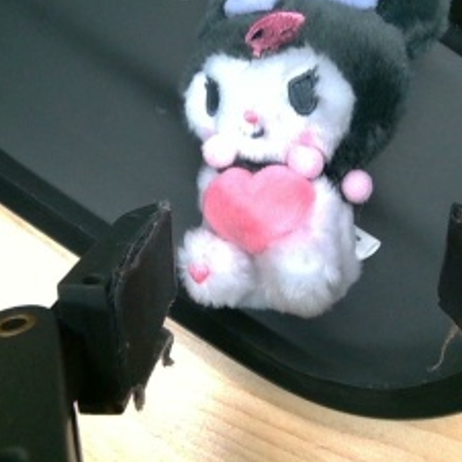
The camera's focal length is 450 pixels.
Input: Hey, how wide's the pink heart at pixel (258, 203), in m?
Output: ~0.029 m
